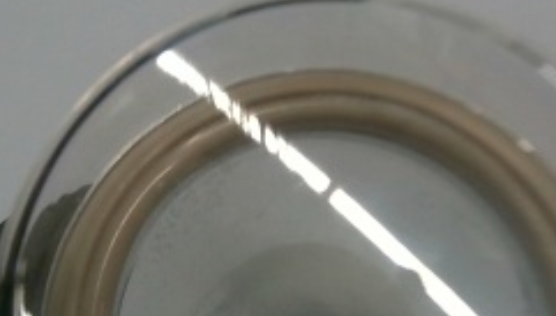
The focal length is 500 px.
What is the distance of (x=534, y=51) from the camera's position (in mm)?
203

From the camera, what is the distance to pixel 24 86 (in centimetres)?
19.6

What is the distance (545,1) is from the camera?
217mm

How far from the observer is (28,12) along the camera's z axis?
0.705 ft

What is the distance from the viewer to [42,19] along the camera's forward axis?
213mm

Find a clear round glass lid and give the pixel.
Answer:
(344, 247)

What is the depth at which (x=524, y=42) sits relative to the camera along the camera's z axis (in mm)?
206

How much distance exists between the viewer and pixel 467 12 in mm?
214

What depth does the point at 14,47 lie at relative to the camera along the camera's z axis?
20.6 centimetres
